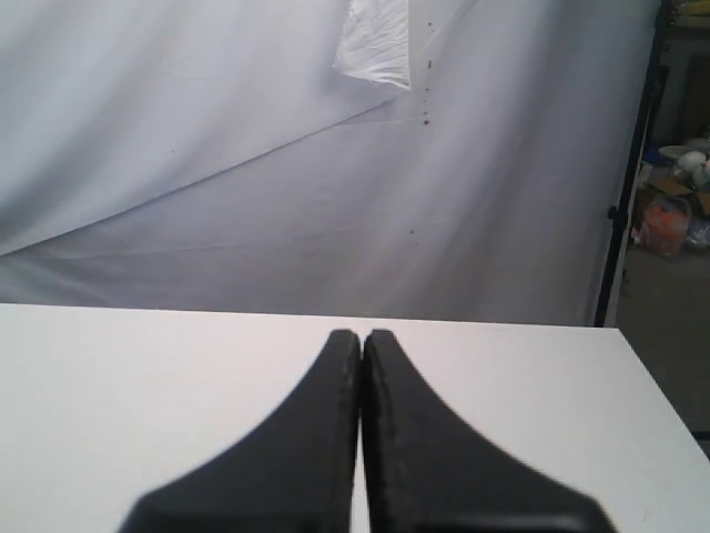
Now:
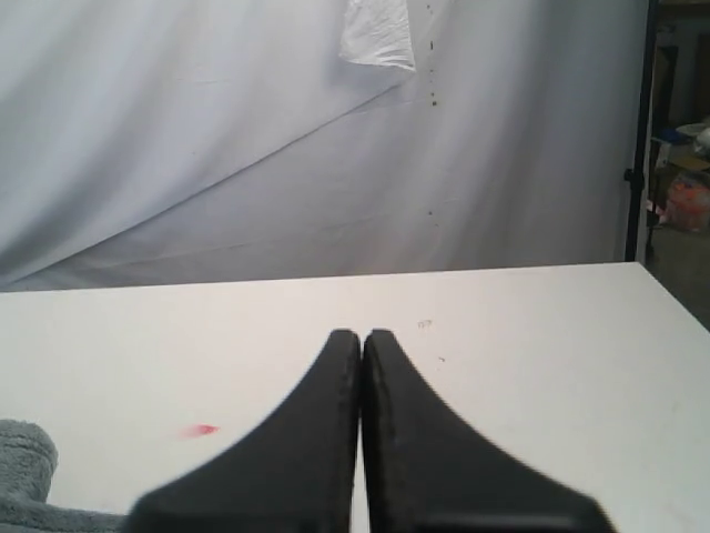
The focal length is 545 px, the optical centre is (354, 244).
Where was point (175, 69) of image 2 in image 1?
[159, 62]
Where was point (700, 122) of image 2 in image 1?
[682, 145]
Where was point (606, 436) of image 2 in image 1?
out of view
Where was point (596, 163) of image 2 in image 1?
[581, 198]
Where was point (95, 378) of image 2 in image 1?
[46, 424]
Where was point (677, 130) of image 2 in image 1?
[659, 151]
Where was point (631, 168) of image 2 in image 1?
[616, 205]
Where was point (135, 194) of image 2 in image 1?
[107, 187]
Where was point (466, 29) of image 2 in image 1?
[466, 51]
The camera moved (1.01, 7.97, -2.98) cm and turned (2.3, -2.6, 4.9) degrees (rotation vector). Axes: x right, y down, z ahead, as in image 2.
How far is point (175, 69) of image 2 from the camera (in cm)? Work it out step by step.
In image 1: (159, 62)
Lens distortion: small
Without the rotation = (159, 62) rotated by (-2.3, 2.6, -4.9) degrees = (175, 104)
Shift in y = 104 - 69 = 35 px
Pixels from centre = 104 - 244 = -140 px
Depth = (focal length * move down - pixels from centre * move ahead) / shift = (545 * 7.97 - (-140) * (-2.98)) / 35 = (4343.65 - 417.2) / 35 = 3926.45 / 35 = 112.2 cm
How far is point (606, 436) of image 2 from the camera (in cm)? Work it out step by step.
In image 1: out of view, so can't triangulate
Depth ~ 42.6 cm
